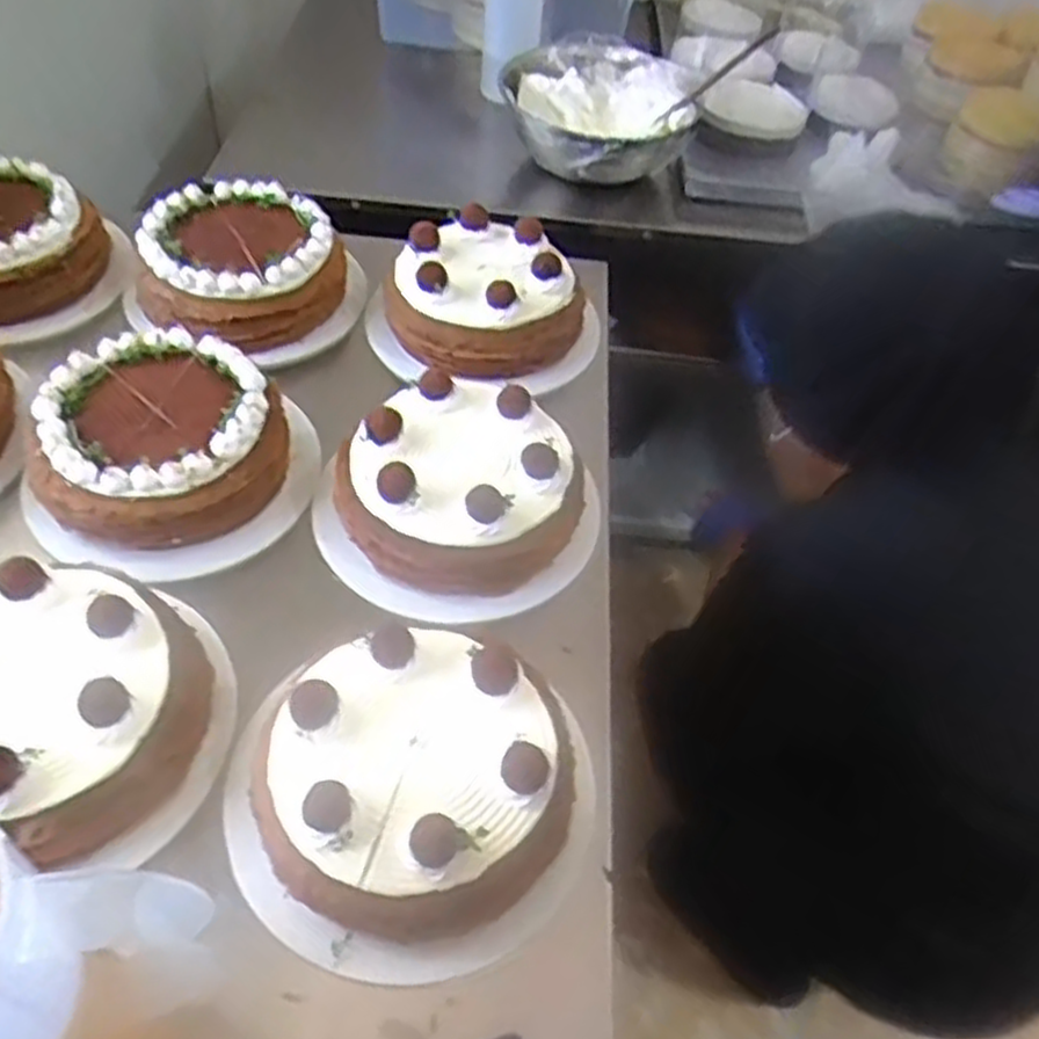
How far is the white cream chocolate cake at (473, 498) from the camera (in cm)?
63.8
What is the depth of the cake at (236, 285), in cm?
78.9
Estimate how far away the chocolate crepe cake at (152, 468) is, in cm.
65.8
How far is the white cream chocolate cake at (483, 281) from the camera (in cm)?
78.6
